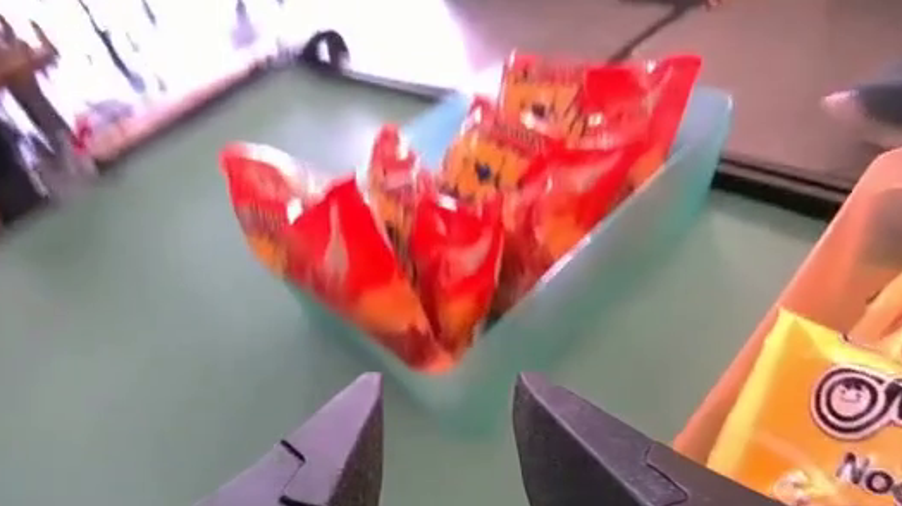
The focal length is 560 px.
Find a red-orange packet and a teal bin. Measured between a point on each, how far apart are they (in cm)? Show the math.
Red-orange packet: at (458, 229), depth: about 29.7 cm
Teal bin: at (463, 396), depth: about 28.3 cm
Gap across the image: about 8.6 cm
Depth gap = 29.7 - 28.3 = 1.4 cm
Straight-line distance = sqrt(gap across the image^2 + depth gap^2) = sqrt(8.6^2 + 1.4^2) = 8.7 cm
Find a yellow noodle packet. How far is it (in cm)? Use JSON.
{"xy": [842, 431], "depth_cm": 16.4}
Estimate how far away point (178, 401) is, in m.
0.355
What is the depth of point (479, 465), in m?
0.275
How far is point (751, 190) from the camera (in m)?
0.361
